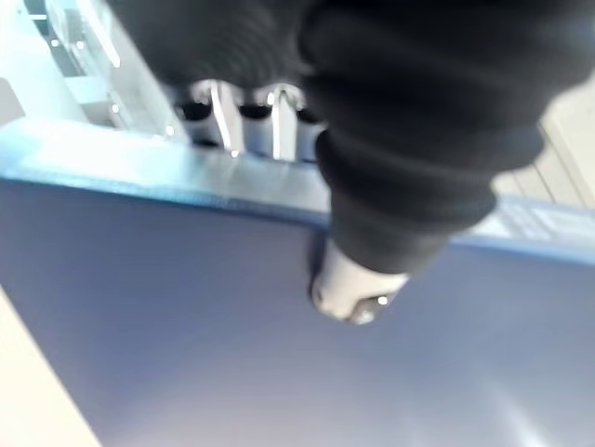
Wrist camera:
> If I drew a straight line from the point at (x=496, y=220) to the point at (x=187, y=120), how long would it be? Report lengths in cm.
10.9 centimeters
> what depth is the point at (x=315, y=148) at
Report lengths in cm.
6.7 centimeters
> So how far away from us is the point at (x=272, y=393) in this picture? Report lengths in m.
0.140 meters
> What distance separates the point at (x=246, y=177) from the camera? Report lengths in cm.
9.4 centimeters
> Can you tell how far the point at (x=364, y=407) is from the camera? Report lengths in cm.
13.7 centimeters
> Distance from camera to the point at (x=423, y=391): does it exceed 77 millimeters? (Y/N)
Y
